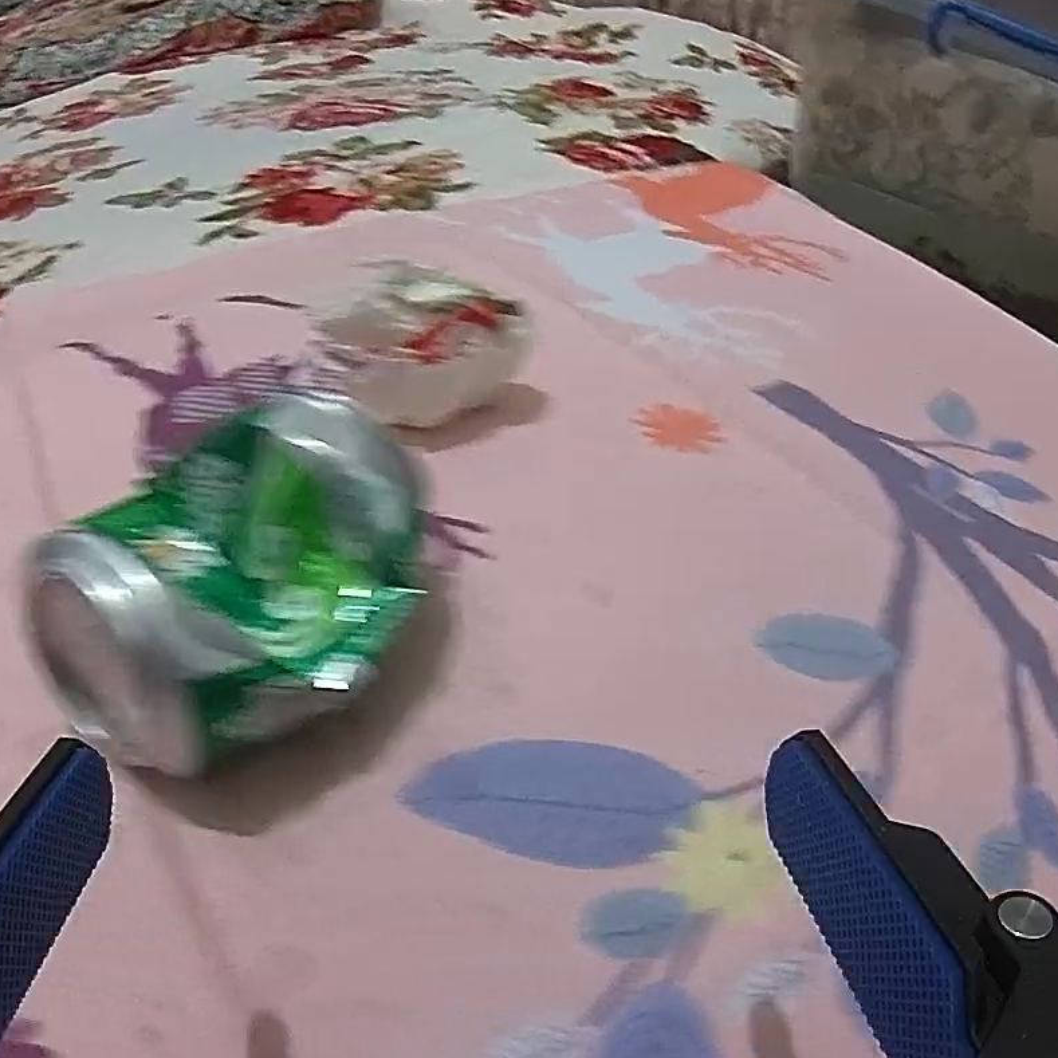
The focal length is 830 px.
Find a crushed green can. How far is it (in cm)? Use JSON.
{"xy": [232, 583], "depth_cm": 21.0}
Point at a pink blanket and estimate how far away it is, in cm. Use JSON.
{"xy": [735, 483], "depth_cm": 28.2}
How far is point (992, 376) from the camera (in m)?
0.35
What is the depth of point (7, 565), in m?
0.25
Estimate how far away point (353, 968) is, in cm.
15.9
